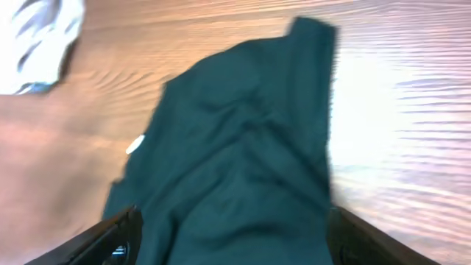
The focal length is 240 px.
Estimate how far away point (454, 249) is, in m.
0.243
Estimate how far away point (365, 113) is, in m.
0.282
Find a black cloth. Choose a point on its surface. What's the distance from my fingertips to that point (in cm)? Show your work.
Where the fingertips would meet: at (232, 219), depth ≈ 9.5 cm
Black cloth: at (243, 147), depth ≈ 33.1 cm
Forward = object depth - fingertip depth = 33.1 - 9.5 = 23.6 cm
Right of the fingertips ≈ 1.4 cm
Down from the fingertips ≈ -1.3 cm
Total distance = √(forward² + right² + down²) = √(23.6² + 1.4² + (-1.3)²) = 23.7 cm
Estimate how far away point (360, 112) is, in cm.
28.4
